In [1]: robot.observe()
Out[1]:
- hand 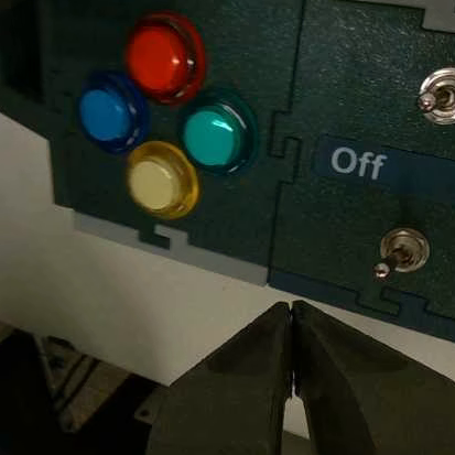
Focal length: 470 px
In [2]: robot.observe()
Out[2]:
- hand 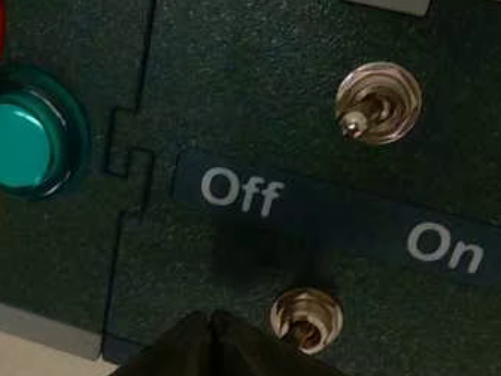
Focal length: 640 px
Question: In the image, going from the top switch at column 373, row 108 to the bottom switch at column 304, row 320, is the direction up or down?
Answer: down

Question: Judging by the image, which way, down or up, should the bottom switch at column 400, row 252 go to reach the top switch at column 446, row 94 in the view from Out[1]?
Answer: up

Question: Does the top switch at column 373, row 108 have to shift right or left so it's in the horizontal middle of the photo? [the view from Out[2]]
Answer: left

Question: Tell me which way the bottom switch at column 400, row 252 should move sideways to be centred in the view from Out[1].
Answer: left

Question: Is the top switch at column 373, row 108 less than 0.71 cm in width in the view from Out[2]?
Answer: no

